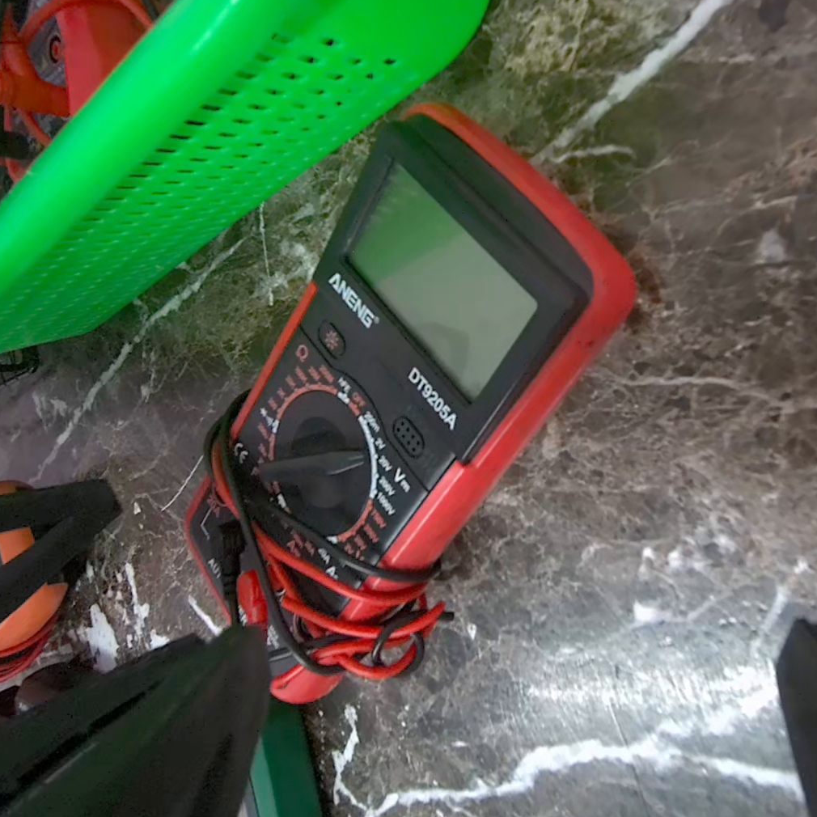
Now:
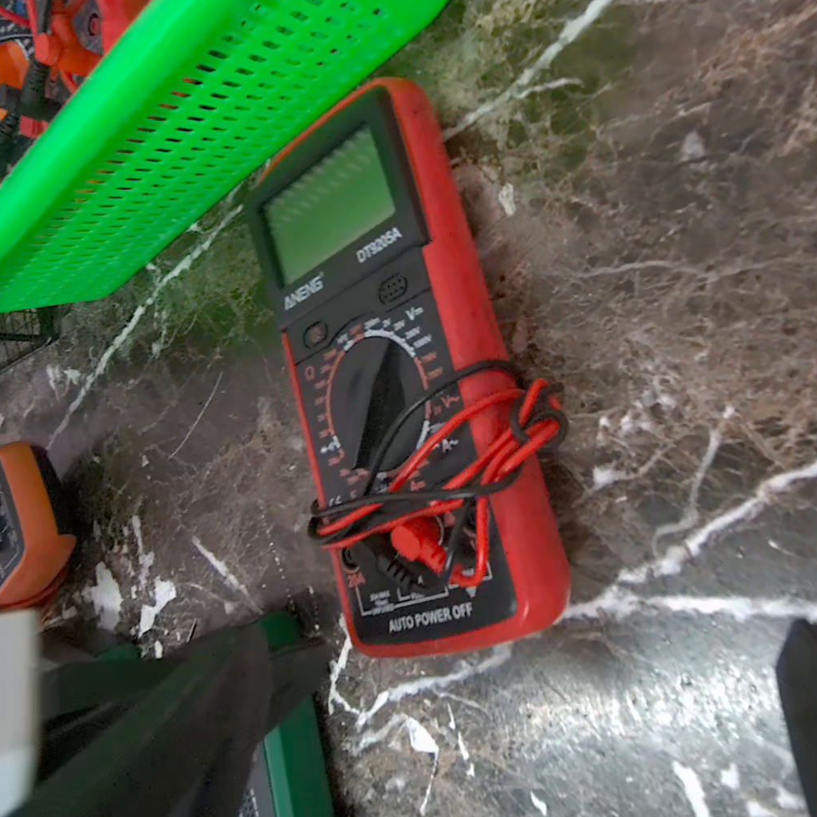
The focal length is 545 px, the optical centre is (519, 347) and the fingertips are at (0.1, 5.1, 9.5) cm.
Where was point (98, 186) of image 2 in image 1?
[71, 247]
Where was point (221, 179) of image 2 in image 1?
[207, 228]
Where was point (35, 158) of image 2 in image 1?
out of view
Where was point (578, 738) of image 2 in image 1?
out of view
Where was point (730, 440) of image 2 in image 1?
[801, 599]
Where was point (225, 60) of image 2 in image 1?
[204, 127]
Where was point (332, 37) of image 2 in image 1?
[330, 92]
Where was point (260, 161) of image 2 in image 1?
[253, 206]
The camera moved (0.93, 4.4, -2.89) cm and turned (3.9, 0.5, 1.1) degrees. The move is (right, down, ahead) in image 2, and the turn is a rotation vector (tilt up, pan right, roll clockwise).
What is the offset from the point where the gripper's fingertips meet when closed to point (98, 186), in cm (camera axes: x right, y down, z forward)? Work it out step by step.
Match in image 1: (71, 247)
Lens distortion: small
Without the rotation = (71, 247) rotated by (-3.9, -0.5, -1.1) degrees = (66, 293)
Shift in y = 293 - 186 = 107 px
Pixels from centre = 293 - 347 = -54 px
Depth = (focal length × move down - pixels from centre × move ahead) / shift = (545 × 4.4 - (-54) × (-2.89)) / 107 = (2398 - 156.06) / 107 = 2241.94 / 107 = 21.0 cm
Right of the camera ≈ -16.3 cm
Down from the camera ≈ -5.8 cm
Offset = (right, down, depth) - fingertips = (-16.3, -5.8, 21.0) - (0.1, 5.1, 9.5) = (-16.4, -10.9, 11.5) cm
Between the fingers? no
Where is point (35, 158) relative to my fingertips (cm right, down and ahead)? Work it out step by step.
Match in image 1: out of view, so can't triangulate
Depth ≈ 17.2 cm
Right of the camera ≈ -15.3 cm
Down from the camera ≈ -5.6 cm
Offset = (right, down, depth) - fingertips = (-15.3, -5.6, 17.2) - (0.1, 5.1, 9.5) = (-15.4, -10.7, 7.7) cm
Between the fingers? no
